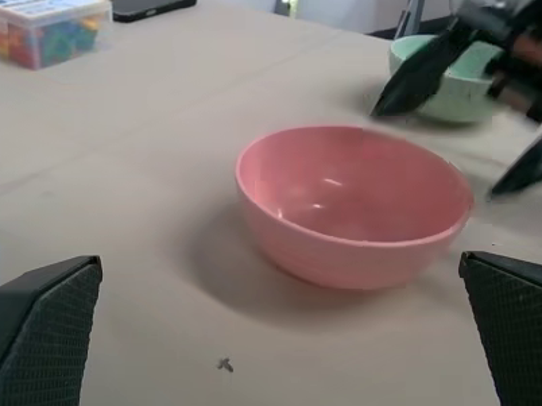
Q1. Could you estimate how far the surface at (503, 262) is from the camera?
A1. 3.7 in.

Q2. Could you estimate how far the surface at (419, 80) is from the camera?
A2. 13.6 in.

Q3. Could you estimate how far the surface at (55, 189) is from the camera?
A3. 14.7 in.

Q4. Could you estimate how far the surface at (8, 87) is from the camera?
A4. 20.4 in.

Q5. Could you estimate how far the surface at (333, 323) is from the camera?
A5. 11.2 in.

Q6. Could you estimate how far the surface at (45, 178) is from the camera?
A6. 15.1 in.

